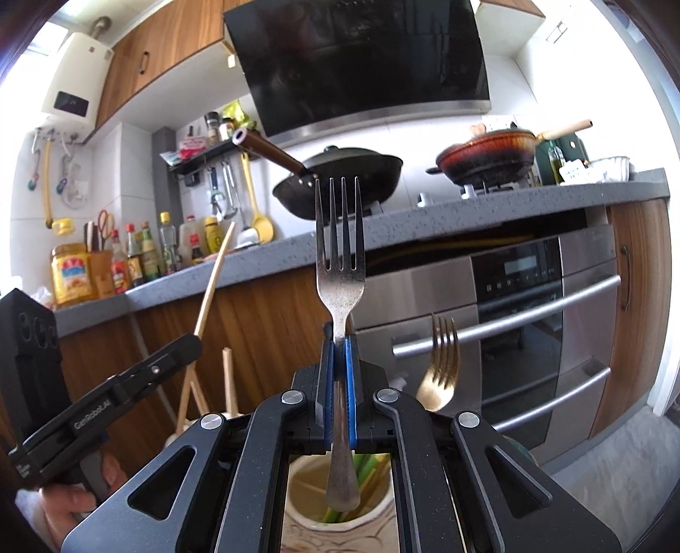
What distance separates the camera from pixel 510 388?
0.390 m

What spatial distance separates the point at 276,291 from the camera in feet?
1.320

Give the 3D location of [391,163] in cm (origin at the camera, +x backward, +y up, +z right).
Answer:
(-58.1, 28.2, 12.2)

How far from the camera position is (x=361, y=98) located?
771mm

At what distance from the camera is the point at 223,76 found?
2.261 feet

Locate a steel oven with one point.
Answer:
(531, 306)

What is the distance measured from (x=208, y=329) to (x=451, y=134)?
1.026 meters

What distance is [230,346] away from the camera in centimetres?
42.7

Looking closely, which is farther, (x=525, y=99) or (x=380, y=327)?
(x=525, y=99)

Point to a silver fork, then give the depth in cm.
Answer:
(341,286), 13.5 cm

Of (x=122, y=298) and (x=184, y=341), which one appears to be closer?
(x=184, y=341)

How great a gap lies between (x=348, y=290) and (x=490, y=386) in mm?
418

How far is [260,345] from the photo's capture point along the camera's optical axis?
420mm

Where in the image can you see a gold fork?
(440,374)

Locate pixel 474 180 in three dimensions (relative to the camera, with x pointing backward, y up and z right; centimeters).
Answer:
(-59.3, 26.7, 35.7)

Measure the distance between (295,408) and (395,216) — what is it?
30.8cm

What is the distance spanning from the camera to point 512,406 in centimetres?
39.7

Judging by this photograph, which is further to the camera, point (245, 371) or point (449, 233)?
point (245, 371)

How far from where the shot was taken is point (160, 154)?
2.735 feet

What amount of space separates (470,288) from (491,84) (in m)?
1.079
